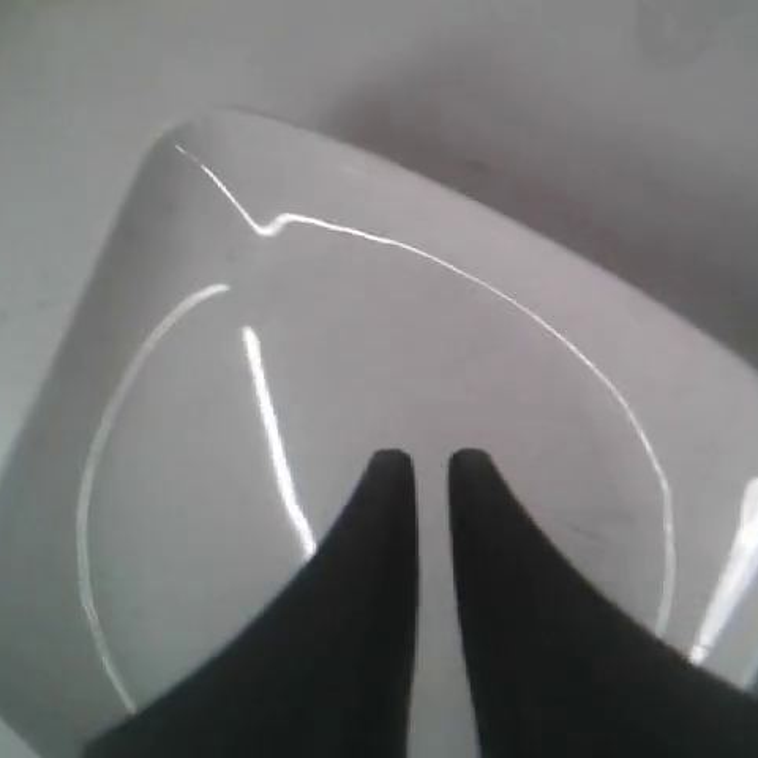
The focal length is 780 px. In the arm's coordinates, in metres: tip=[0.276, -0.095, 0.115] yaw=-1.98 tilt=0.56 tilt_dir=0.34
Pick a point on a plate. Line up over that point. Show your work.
Plate: pixel (386, 349)
Where the gripper would land: (565, 474)
Offset right in the picture ≈ -0.060 m
Offset up in the picture ≈ 0.038 m
Picture right, in the arm's axes = (cos(yaw), sin(yaw)) = (cos(-1.98), sin(-1.98)) = (-0.398, -0.917)
Picture up, in the arm's axes = (-sin(yaw), cos(yaw)) = (0.917, -0.398)
Move = offset right × picture right + offset up × picture up = -0.060 × (-0.398, -0.917) + 0.038 × (0.917, -0.398) = (0.059, 0.040) m
Goal = tip + move = (0.276, -0.095) + (0.059, 0.040) = (0.335, -0.055) m
Length of the move = √(0.059² + 0.040²) = 0.071 m
Lined up before the move (within 0.02 m)? 0.071 ≥ 0.02, so no
